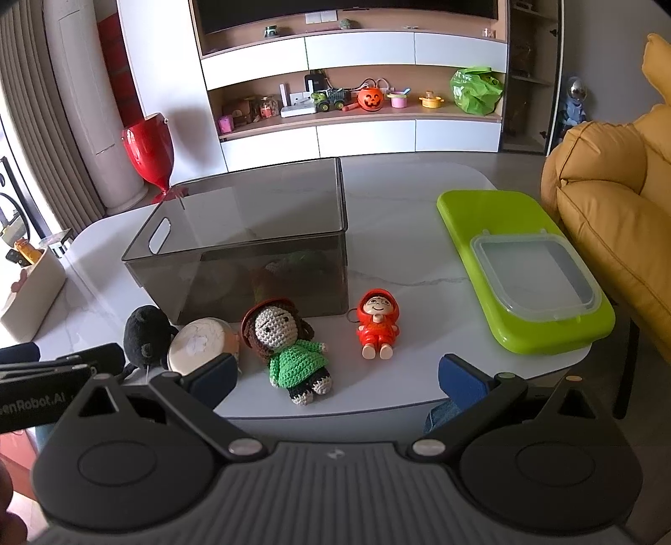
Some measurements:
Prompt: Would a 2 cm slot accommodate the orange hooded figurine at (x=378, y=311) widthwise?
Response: No.

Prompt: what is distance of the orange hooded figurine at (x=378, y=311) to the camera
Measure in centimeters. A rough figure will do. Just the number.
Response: 36

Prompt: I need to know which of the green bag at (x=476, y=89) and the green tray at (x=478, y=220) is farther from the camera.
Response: green bag

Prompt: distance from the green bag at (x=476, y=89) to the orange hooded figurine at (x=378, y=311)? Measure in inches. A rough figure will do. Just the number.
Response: 73

